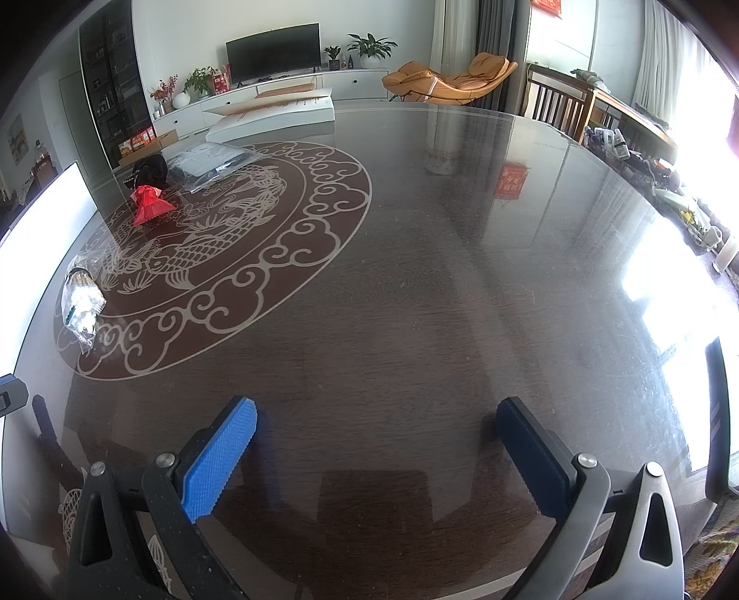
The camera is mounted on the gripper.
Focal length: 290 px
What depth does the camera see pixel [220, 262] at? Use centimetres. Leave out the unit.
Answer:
16.4
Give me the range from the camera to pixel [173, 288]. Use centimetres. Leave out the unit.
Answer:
15.2
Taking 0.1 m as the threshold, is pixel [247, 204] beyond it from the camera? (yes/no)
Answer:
Yes
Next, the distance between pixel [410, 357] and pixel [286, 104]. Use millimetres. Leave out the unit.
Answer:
452
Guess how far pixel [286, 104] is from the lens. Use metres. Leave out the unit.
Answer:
0.347
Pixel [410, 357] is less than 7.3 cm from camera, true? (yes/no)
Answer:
No
